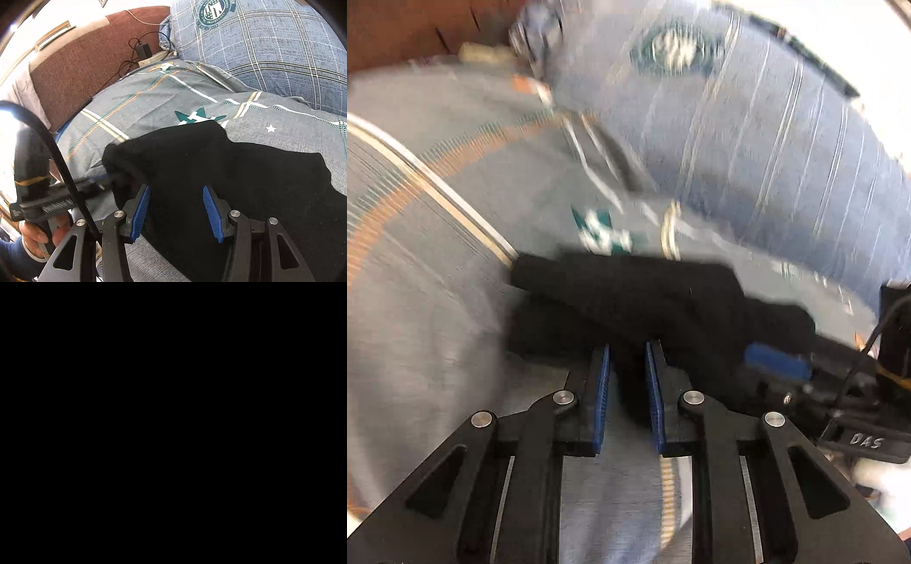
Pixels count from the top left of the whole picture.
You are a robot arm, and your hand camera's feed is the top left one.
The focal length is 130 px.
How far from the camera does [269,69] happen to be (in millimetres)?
216

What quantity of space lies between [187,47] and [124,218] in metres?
0.49

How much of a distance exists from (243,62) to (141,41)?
0.42 metres

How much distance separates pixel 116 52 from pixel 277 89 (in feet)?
1.85

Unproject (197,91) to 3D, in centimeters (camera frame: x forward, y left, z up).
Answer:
(31.3, -6.0, 15.8)

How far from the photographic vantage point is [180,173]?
0.14m

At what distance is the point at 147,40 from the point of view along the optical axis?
0.41m

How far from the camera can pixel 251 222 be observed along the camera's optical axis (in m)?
0.07

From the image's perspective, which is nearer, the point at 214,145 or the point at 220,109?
the point at 214,145

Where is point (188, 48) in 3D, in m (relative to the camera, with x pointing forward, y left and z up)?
(0.349, -0.050, 0.351)

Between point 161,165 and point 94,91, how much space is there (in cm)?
45.9

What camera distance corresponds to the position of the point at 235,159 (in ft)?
0.44

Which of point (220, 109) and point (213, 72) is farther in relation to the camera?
point (213, 72)

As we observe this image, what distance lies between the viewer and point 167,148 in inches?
6.19

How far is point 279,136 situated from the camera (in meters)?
0.15

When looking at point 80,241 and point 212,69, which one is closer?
point 80,241

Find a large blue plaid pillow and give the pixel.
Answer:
(271,47)

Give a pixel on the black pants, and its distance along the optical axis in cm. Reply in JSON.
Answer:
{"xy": [217, 165], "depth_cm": 13.6}

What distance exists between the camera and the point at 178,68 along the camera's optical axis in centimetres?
33.0

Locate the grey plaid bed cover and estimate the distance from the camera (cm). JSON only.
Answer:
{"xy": [139, 104], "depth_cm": 28.1}

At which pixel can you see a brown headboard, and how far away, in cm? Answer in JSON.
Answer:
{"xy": [87, 61], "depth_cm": 33.1}
